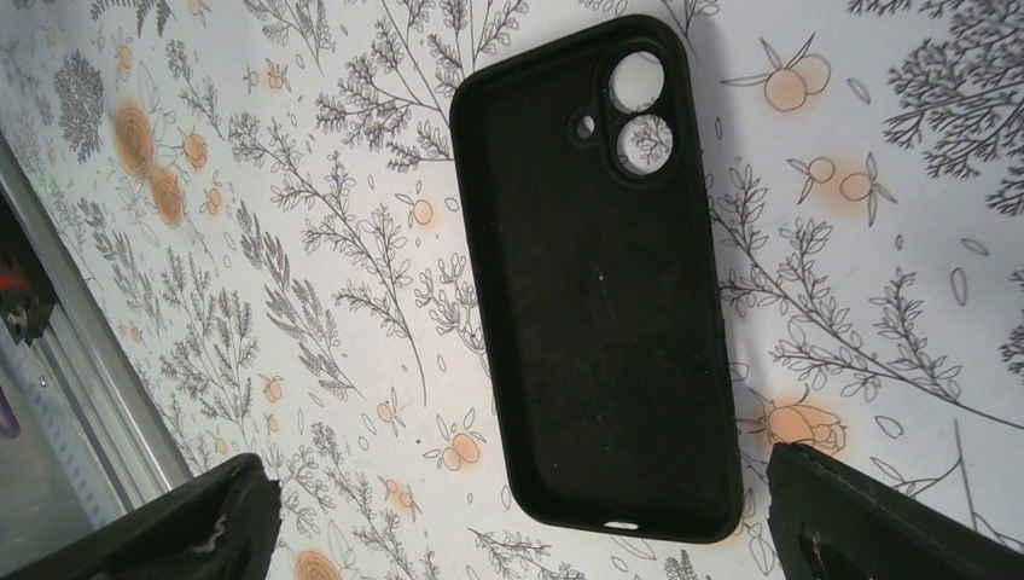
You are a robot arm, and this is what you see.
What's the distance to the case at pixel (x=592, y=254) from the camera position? roughly 16 cm
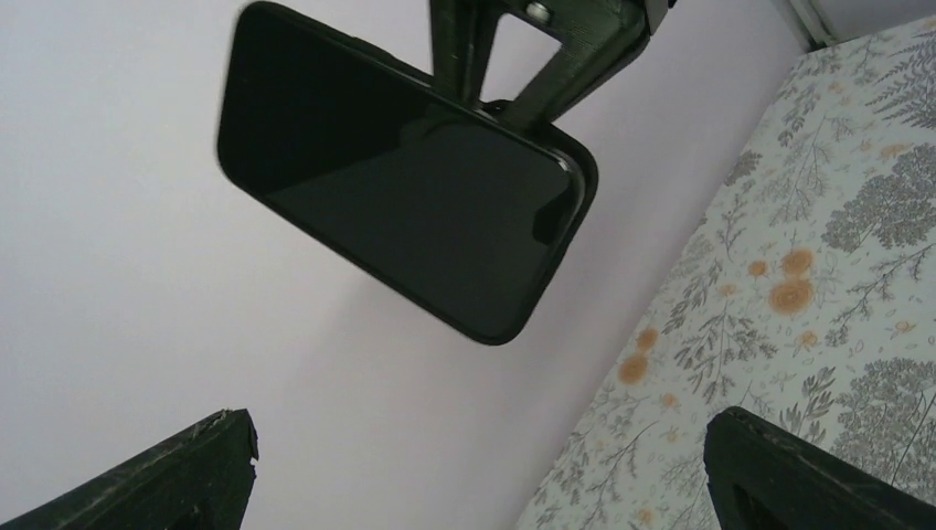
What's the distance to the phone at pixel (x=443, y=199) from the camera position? roughly 16 cm
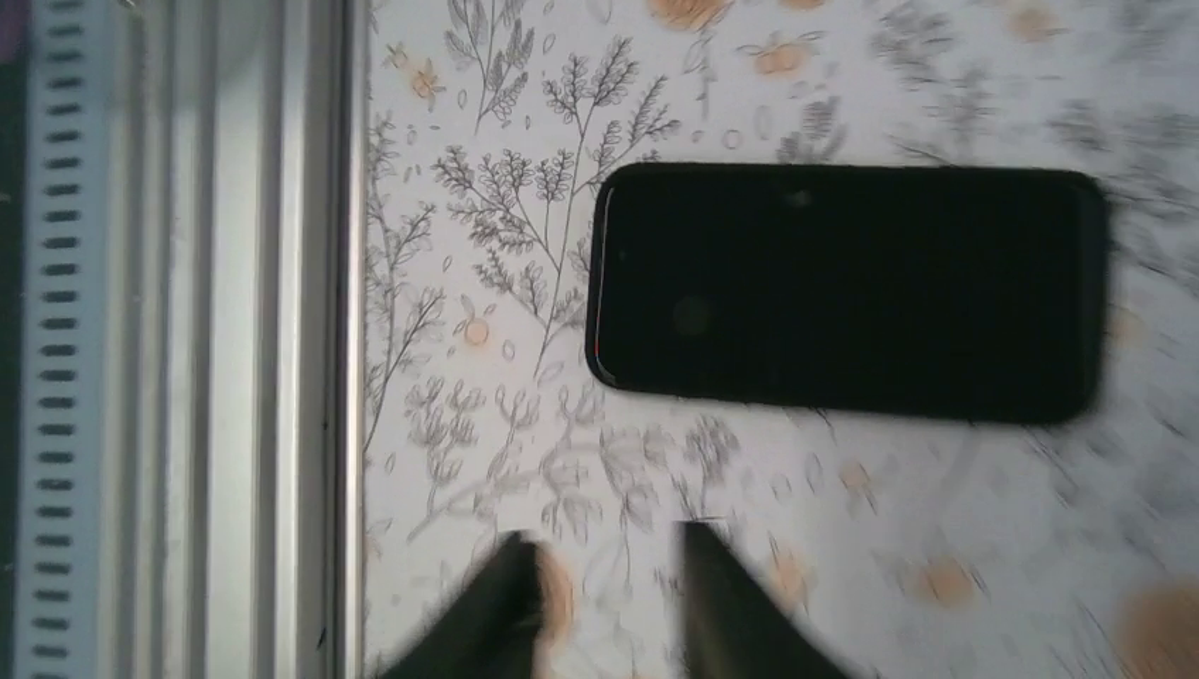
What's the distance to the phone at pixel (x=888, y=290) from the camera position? roughly 19 cm
